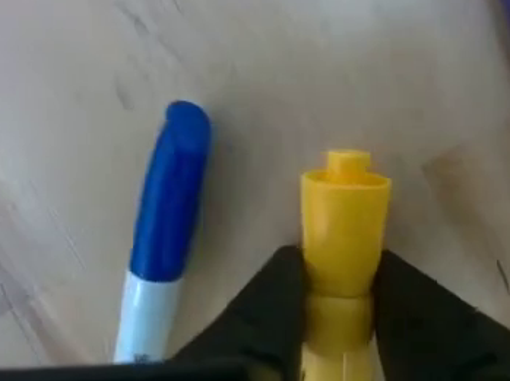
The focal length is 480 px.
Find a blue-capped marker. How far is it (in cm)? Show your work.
Position in the image: (165, 226)
Edges: (135, 228), (191, 239)
Size in pixels = sqrt((191 - 135)^2 + (239 - 228)^2) = 57 px
Real size ≈ 1.2 cm
Depth = focal length * real size / size in pixels = 480 * 1.2 / 57 = 10.1 cm
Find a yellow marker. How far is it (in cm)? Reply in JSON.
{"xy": [344, 191], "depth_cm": 8.8}
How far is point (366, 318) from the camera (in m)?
0.096
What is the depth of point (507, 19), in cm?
9.7
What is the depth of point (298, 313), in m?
0.076
